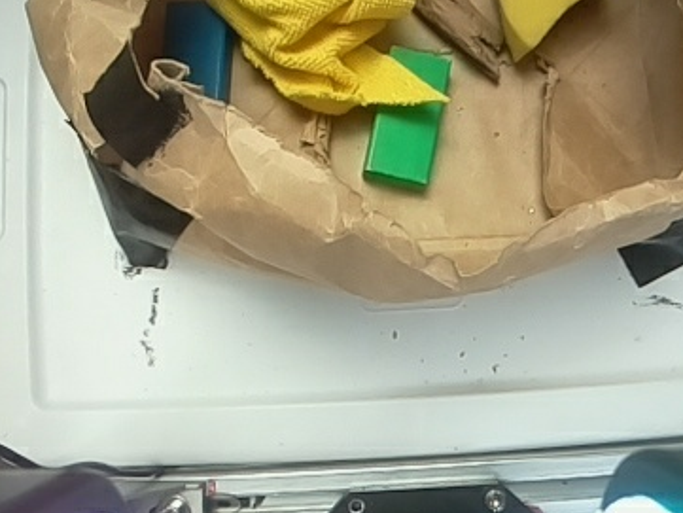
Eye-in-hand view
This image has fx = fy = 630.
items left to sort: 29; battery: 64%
How much distance separates the camera from the crumpled brown paper bag at column 341, row 231, in m?
Answer: ~0.168 m.
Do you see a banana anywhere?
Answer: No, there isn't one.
distance from camera to the point at column 434, row 366, in m?
Answer: ~0.285 m.
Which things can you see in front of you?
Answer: Brown paper bag, yellow cloth, green block, blue block, black tape, white surface
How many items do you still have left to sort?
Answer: I have 29 items left to sort.
How far from the crumpled brown paper bag at column 341, row 231 is the point at column 409, row 139, in m?
Answer: ~0.128 m.
Let me check the distance from pixel column 511, row 194 to the point at column 434, row 366. [m]
Answer: ~0.089 m.
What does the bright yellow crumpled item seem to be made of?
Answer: It seems to be made of a soft, textured fabric.
